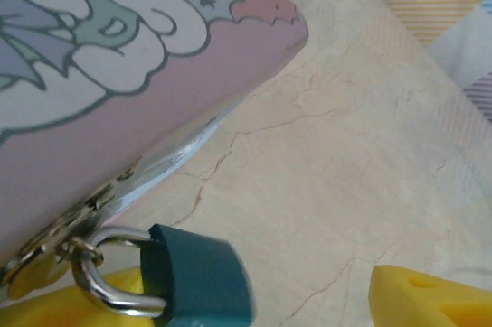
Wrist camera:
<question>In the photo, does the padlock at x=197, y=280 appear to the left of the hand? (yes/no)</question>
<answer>Yes.</answer>
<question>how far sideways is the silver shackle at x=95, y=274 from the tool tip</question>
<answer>0.03 m to the left.</answer>
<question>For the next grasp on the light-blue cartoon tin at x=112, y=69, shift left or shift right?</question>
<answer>Left.</answer>
